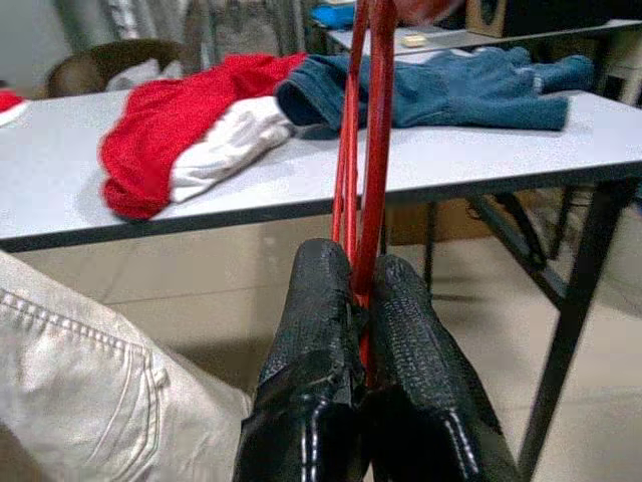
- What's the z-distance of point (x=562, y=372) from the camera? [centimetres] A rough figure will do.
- About 59 centimetres.
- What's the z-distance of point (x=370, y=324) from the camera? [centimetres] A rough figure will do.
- About 7 centimetres.
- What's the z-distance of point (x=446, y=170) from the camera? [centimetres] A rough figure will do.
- About 38 centimetres.
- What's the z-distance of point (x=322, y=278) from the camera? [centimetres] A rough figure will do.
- About 7 centimetres.
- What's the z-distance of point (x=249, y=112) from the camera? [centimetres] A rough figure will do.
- About 45 centimetres.
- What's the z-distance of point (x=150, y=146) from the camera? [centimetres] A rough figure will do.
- About 39 centimetres.
